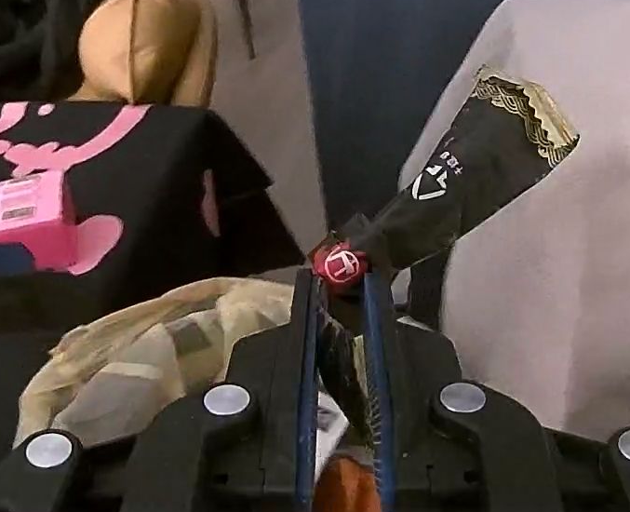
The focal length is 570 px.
Comparing how far point (26, 50) and point (94, 112) are from the camera, the farther is point (26, 50).
Relative to the camera, the black wrapper at (476, 162) sits at a depth of 121 mm.
Relative to the camera, point (92, 38) sits at a depth of 644 mm.
Checking point (284, 92) against point (361, 502), the farther from the camera turns out to be point (284, 92).
A string stretched from the black wrapper at (476, 162) to point (26, 50) would measure 797 mm.
